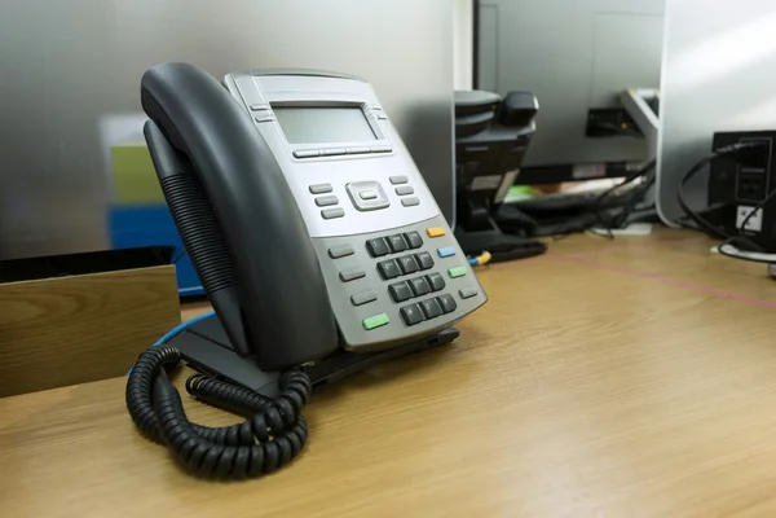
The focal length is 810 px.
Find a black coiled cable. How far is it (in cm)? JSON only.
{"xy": [219, 443], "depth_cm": 41.4}
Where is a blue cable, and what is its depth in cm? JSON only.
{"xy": [180, 330], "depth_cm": 55.0}
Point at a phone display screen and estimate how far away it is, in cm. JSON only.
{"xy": [323, 124], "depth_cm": 58.2}
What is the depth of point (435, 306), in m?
0.517
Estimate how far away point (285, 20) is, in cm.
74.1
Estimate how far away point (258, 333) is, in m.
0.451
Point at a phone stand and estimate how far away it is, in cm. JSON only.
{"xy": [250, 376], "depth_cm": 47.2}
